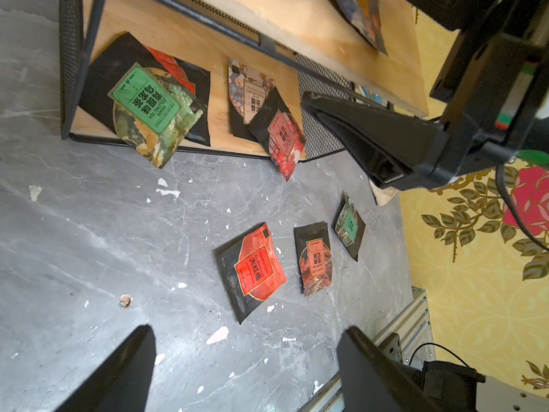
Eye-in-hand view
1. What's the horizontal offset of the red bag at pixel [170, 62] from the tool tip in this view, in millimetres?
69 millimetres left, approximately.
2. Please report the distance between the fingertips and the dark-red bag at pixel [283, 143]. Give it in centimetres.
The fingertips are 27 centimetres from the dark-red bag at pixel [283, 143].
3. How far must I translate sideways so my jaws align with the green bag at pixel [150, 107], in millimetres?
Roughly 79 millimetres left for the green bag at pixel [150, 107].
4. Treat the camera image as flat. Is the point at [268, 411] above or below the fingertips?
In the camera image, the point at [268, 411] is below the fingertips.
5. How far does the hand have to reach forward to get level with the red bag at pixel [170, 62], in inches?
About 8 inches.
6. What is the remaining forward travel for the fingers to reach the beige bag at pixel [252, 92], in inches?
About 10 inches, forward only.
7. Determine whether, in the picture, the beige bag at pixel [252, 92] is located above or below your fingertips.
In the picture, the beige bag at pixel [252, 92] is above the fingertips.
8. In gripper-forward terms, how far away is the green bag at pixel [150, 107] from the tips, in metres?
About 0.16 metres.
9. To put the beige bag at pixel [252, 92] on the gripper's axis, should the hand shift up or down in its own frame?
To aim directly at the beige bag at pixel [252, 92], the end effector must shift, in its own frame, up.
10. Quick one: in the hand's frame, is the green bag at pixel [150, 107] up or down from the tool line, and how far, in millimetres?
The TCP, moving up or down in the gripper's own frame to center on the green bag at pixel [150, 107], needs to go 55 millimetres up.
